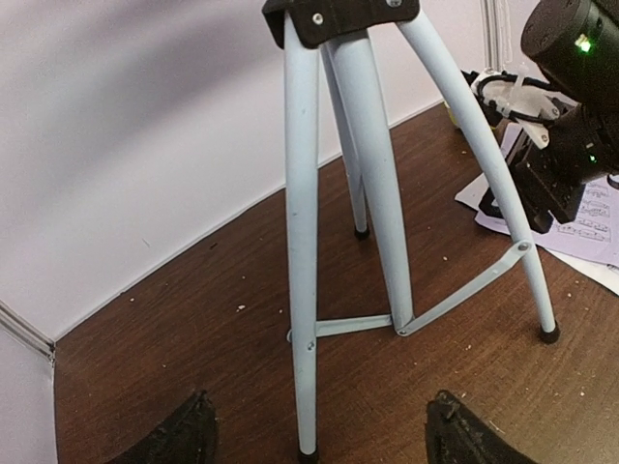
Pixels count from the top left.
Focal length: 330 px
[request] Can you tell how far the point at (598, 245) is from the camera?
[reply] Roughly 29.3 cm.
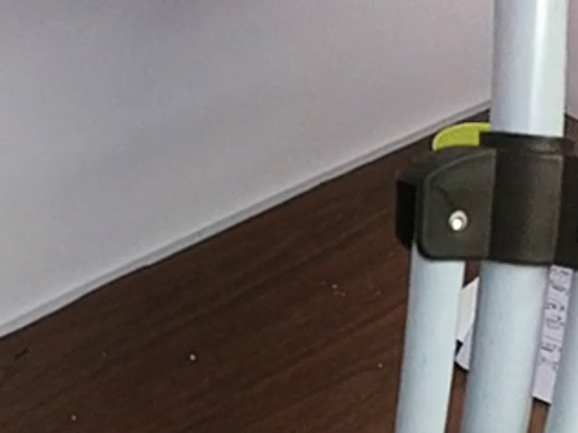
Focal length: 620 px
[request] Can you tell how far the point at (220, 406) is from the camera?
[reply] Roughly 45.7 cm.
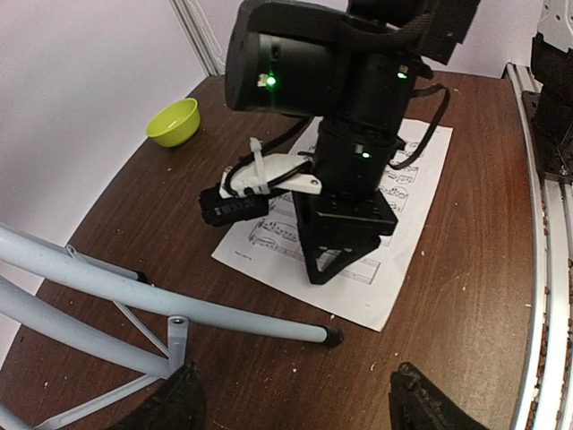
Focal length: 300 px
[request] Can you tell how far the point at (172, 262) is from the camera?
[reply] Roughly 36.5 cm.
